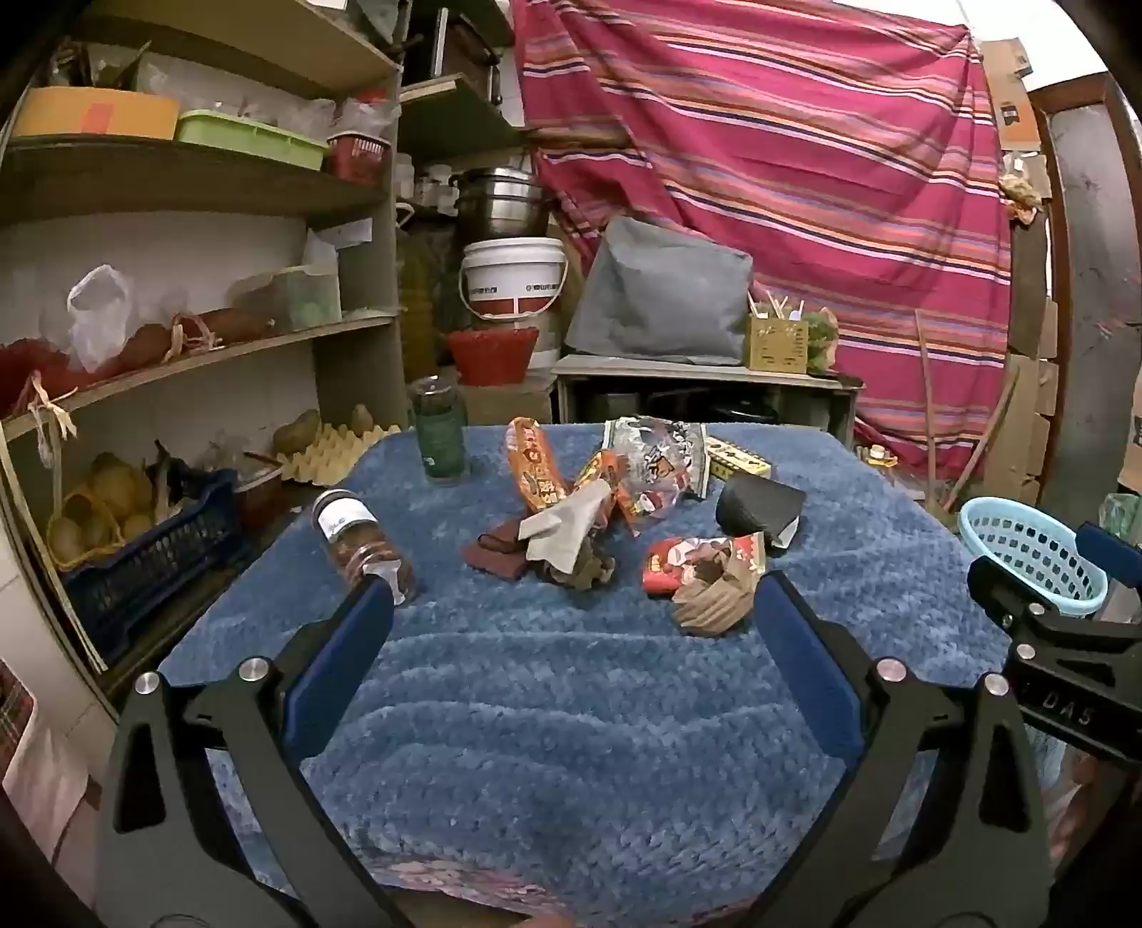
Could you tell me the width of the green bottle? A rough figure will do.

~6 cm

which is deeper the brown paper wad or the blue blanket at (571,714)

The brown paper wad

Compare the crumpled tissue with the green bottle: which one is closer to the camera?

The crumpled tissue

Please identify which of the orange snack wrapper and the brown jar is nearest the camera.

The brown jar

